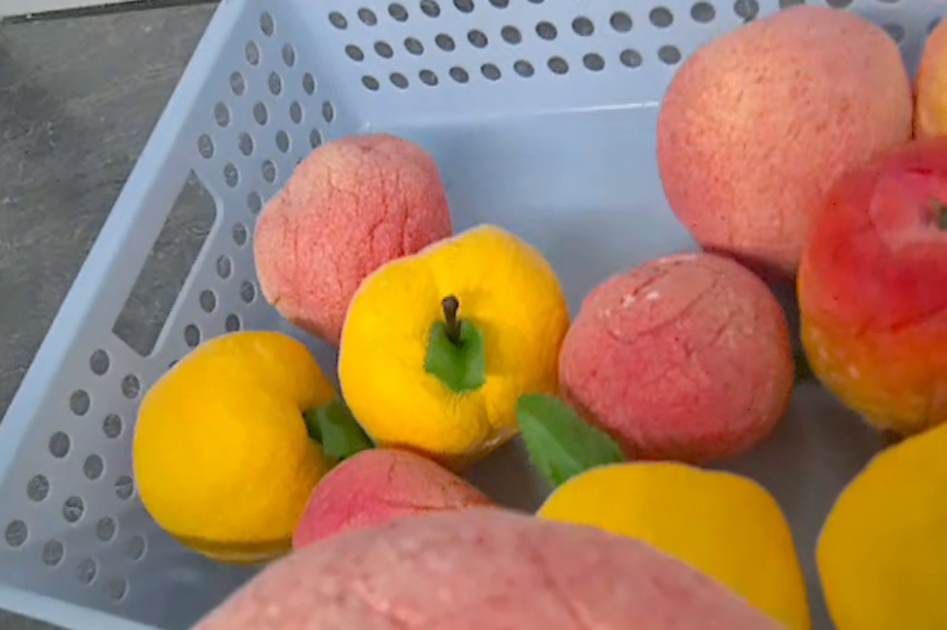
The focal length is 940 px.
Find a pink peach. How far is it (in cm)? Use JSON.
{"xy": [680, 367], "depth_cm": 24.0}
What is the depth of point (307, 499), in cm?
29.6
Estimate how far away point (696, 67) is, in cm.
27.3
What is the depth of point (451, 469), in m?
0.284
